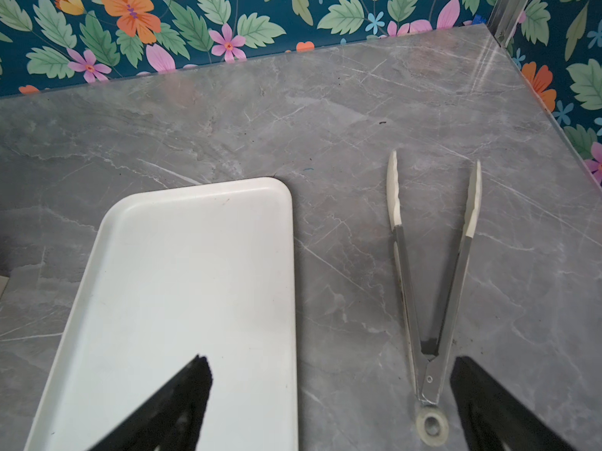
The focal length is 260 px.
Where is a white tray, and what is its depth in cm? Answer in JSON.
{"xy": [187, 286], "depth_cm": 26.6}
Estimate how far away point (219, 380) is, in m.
0.23
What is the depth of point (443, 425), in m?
0.07
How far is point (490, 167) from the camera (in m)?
0.31
